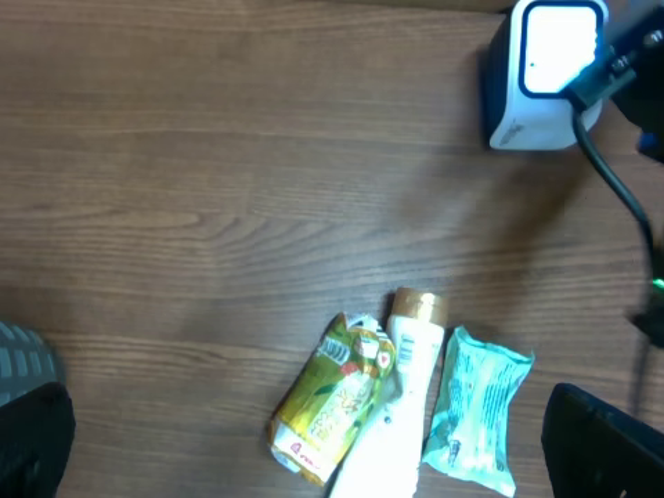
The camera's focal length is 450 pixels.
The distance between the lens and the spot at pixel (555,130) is 17.3 inches.
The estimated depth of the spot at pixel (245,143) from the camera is 17.8 inches.
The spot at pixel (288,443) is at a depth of 13.9 inches.
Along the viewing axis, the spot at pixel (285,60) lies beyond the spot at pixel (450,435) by 3.8 inches.
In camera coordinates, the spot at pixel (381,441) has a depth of 14.3 inches.
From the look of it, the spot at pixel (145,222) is 16.8 inches from the camera.
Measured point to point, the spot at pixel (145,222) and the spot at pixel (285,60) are 8.9 inches apart.
